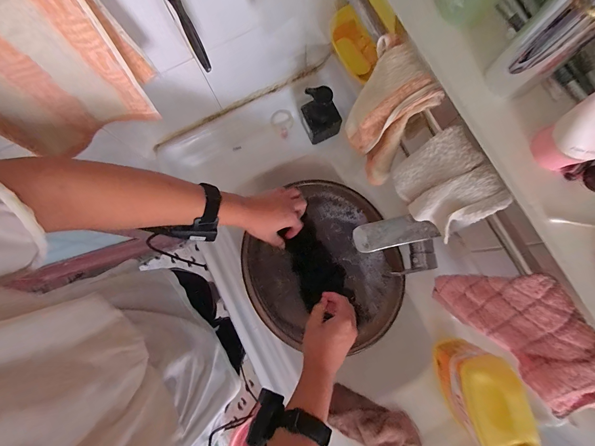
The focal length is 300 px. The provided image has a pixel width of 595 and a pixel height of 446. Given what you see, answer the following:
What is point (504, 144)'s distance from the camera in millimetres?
262

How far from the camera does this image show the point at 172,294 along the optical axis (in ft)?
1.88

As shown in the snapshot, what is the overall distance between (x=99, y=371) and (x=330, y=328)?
0.30m

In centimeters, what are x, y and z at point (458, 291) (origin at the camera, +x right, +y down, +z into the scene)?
(22.8, 9.6, 41.7)

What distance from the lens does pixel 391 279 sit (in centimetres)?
60.6

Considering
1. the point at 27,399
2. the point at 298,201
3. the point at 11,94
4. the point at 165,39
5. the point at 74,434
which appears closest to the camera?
the point at 27,399

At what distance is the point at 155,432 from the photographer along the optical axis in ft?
1.07

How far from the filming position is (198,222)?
0.43m

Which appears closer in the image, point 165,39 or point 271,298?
point 165,39

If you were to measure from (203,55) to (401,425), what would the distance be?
681mm

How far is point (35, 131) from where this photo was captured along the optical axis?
348 mm

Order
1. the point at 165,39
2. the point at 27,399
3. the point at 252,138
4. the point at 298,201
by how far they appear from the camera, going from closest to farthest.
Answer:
1. the point at 27,399
2. the point at 165,39
3. the point at 298,201
4. the point at 252,138

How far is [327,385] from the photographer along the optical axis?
419 millimetres

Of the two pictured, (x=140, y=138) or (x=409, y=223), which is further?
(x=140, y=138)

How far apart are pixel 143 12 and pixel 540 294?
0.56 m

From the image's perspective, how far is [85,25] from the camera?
272 millimetres

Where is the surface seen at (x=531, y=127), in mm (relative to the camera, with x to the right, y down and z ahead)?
(206, -84, 259)

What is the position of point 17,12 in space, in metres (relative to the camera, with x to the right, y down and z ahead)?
(-0.235, -0.176, 0.248)

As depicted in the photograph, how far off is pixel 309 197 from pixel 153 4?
39.4cm

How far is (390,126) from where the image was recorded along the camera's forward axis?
0.37 metres

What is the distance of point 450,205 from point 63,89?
45.9 cm

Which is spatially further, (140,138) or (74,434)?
(140,138)

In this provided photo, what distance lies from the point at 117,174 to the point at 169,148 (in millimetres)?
314
